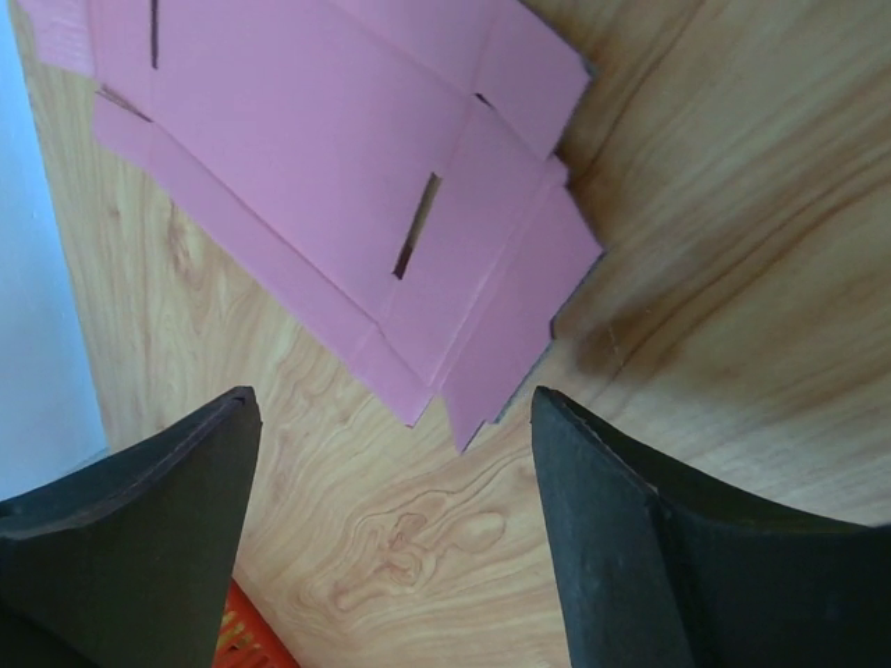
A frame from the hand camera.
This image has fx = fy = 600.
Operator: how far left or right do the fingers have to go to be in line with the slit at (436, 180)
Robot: Right 1.6 cm
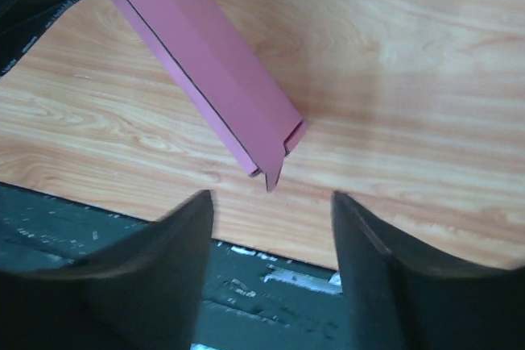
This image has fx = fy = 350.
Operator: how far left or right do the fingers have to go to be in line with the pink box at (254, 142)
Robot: Left 0.5 cm
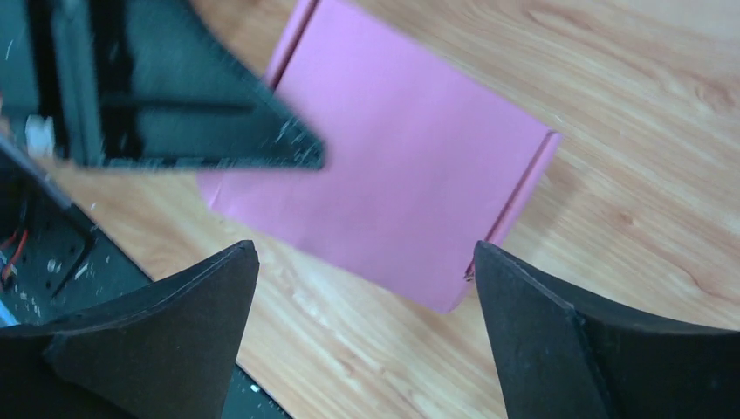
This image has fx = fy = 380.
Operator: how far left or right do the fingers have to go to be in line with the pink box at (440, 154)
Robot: Right 3.9 cm
